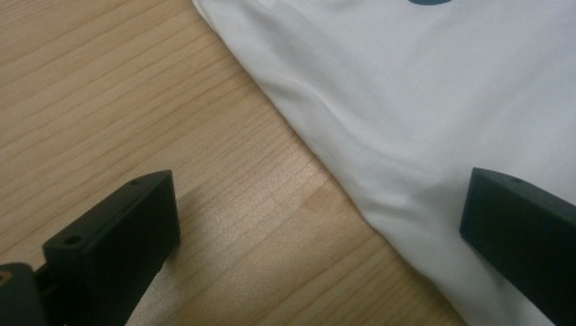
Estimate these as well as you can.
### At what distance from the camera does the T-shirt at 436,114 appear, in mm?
113

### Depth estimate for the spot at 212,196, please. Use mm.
104

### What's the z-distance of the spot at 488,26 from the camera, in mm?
127

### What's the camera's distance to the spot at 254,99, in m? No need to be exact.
0.12

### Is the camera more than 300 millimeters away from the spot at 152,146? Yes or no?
no

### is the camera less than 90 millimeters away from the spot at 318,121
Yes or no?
no

